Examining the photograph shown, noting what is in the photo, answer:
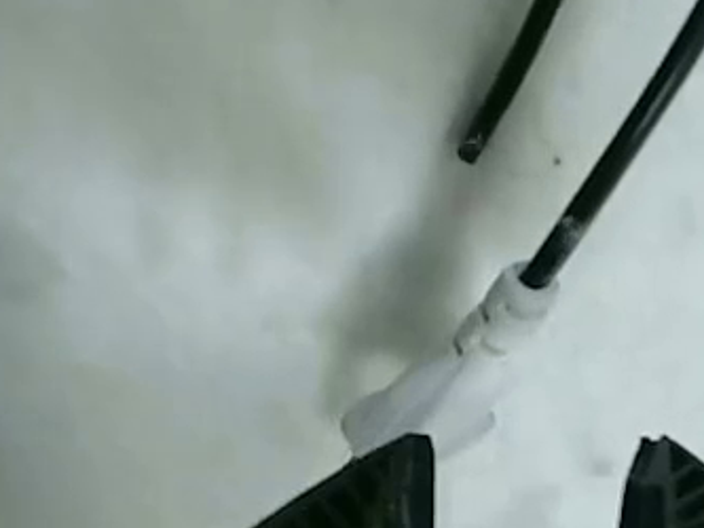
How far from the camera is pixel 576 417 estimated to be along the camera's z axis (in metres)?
0.156

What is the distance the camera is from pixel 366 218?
144 millimetres

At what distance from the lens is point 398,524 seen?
119 millimetres

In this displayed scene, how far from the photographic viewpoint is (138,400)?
0.167 metres

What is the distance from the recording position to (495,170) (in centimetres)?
13.7

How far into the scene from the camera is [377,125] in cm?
13.7

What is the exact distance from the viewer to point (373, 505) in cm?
11.7

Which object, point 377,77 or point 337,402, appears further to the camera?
point 337,402

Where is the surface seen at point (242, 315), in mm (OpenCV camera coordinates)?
(-17, 8, 156)

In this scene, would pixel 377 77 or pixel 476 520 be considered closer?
pixel 377 77

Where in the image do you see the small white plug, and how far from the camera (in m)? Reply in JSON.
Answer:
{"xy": [430, 398], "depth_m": 0.151}

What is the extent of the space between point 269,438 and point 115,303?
3.4cm

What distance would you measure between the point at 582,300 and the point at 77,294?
0.079m

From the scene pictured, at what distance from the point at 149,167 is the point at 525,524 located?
88mm

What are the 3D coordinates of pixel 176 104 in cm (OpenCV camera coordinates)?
(-2.4, -2.2, 14.0)

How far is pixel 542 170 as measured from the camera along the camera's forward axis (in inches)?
5.37

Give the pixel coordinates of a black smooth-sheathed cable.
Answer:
(660, 74)

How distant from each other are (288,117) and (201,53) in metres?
0.014
